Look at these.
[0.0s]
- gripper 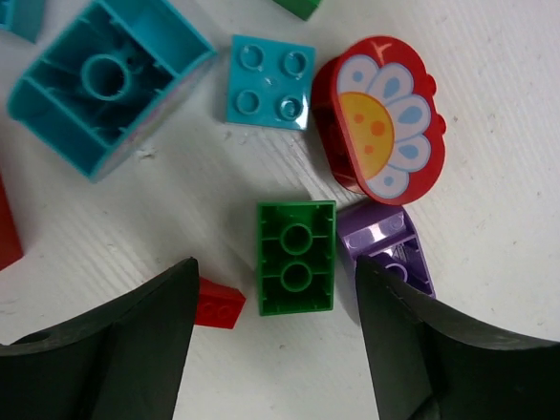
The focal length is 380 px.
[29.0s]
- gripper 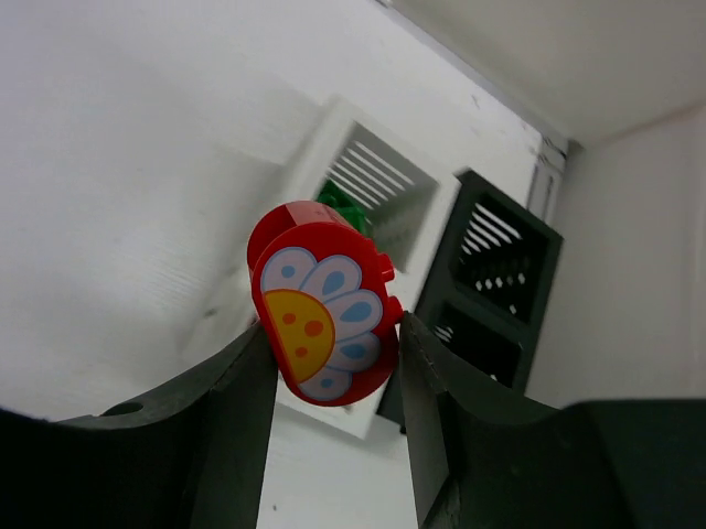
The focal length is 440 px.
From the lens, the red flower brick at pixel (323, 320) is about 12.8 cm away.
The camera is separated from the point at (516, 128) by 54.4 cm.
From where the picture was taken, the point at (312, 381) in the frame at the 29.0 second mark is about 13.4 cm away.
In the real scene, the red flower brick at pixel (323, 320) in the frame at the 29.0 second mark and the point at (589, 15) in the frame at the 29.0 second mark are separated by 49.0 cm, point to point.
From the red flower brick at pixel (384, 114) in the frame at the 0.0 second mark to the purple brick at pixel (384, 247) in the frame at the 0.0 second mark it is 5.6 cm.
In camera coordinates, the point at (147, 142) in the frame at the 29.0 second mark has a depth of 34.7 cm.
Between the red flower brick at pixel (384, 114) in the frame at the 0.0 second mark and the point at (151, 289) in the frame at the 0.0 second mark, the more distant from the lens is the red flower brick at pixel (384, 114) in the frame at the 0.0 second mark.
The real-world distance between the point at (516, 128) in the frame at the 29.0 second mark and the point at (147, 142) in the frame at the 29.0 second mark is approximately 42.5 cm.
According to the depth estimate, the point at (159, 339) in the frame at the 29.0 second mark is 33.0 cm from the camera.
